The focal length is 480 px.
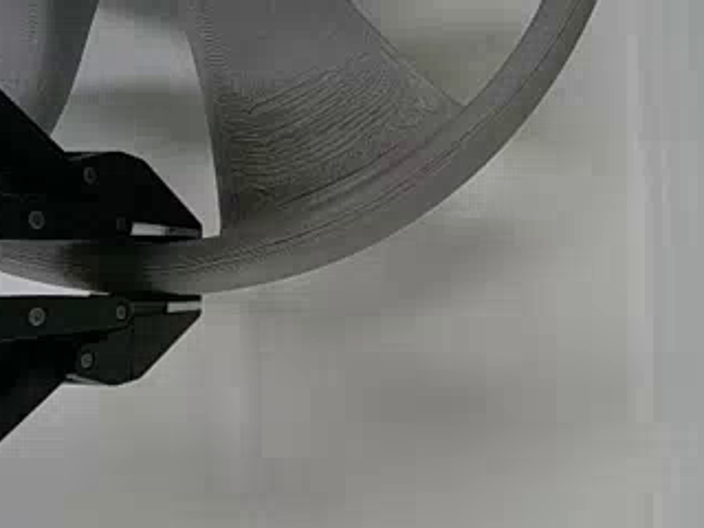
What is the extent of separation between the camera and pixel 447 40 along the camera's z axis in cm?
31.2

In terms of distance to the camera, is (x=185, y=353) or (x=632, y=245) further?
(x=632, y=245)

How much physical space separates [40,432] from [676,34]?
49.9 centimetres

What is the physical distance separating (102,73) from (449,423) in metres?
0.278

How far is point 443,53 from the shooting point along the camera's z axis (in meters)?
0.310

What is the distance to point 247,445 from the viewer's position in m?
0.264

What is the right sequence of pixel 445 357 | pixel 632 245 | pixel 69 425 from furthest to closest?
pixel 632 245 > pixel 445 357 > pixel 69 425

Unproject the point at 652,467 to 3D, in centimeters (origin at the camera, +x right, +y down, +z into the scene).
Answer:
(21.4, 14.5, 31.8)

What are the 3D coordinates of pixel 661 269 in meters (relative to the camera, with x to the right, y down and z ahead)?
(0.228, 0.004, 0.331)

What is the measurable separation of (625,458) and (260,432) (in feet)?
0.819

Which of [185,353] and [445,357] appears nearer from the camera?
[185,353]

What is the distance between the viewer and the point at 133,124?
26.0cm

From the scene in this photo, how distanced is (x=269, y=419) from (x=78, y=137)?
179 mm

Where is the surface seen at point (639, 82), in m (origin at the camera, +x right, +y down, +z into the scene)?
(0.217, -0.138, 0.341)

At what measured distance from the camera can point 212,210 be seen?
10.25 inches

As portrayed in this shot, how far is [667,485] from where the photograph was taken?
1.049 ft

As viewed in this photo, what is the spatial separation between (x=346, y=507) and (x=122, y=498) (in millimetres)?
118

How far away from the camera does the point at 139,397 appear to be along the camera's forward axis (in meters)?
0.255

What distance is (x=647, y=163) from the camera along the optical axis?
336mm

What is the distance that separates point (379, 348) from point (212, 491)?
119 mm

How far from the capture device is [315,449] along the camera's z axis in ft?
0.891

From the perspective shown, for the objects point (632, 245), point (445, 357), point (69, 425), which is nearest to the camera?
point (69, 425)
